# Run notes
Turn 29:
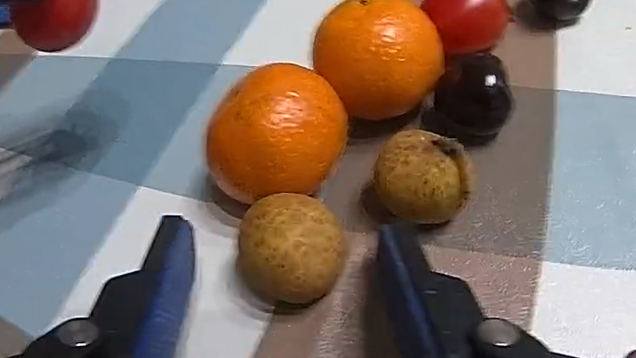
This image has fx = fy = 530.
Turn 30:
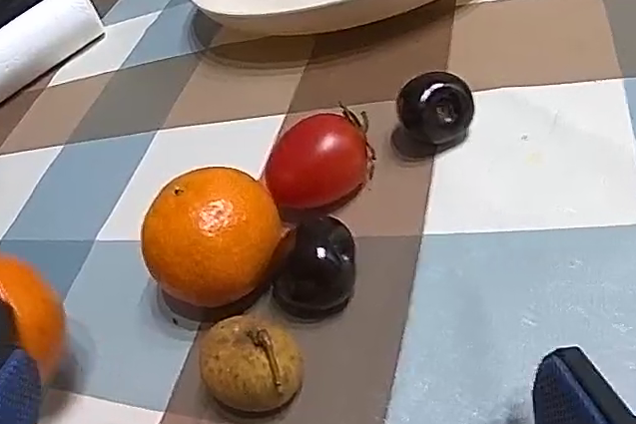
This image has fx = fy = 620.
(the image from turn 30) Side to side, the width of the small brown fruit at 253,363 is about 1.1 in.
